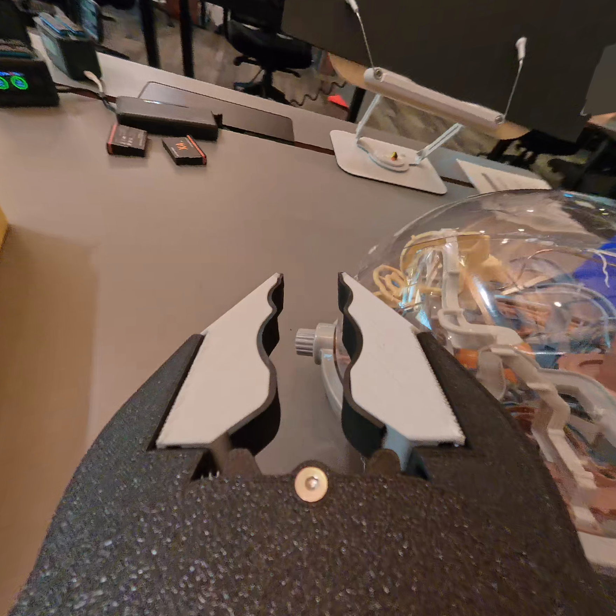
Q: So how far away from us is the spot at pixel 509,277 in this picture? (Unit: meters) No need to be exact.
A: 0.14 m
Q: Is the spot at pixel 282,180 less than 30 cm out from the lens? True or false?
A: False
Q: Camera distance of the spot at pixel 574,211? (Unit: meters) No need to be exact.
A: 0.15 m
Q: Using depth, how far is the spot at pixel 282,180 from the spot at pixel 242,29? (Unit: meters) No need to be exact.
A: 1.97 m
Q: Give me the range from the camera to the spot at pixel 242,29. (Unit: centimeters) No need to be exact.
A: 167 cm
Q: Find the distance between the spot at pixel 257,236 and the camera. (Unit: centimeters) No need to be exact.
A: 34 cm
